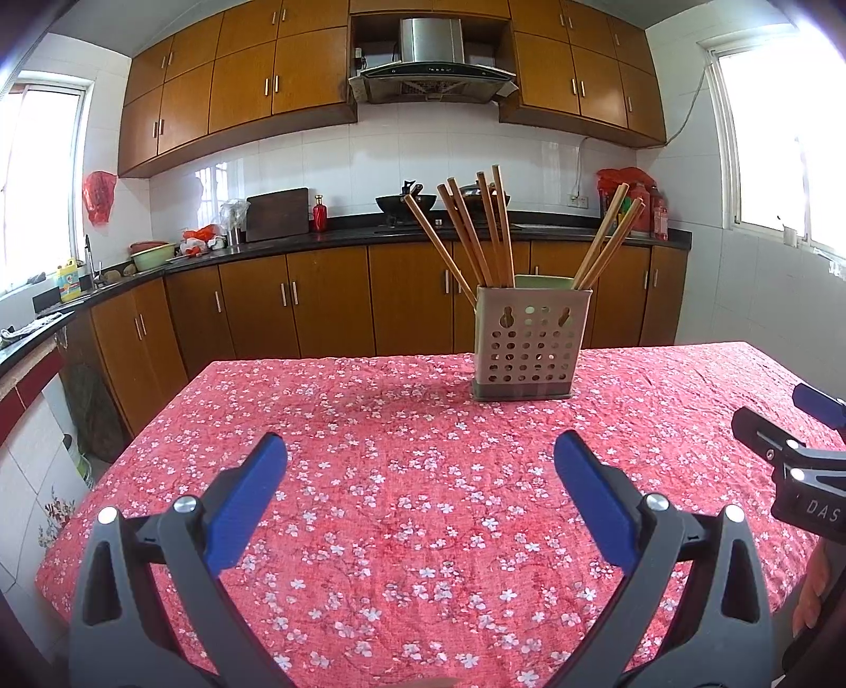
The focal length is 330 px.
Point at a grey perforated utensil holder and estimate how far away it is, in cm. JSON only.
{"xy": [530, 328], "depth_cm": 35.7}
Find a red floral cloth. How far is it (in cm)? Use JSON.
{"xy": [421, 538], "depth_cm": 21.9}
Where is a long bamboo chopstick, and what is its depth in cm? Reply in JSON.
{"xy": [618, 199], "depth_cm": 26.9}
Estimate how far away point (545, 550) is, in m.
0.20
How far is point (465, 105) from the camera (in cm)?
164.0
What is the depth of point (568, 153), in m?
1.78
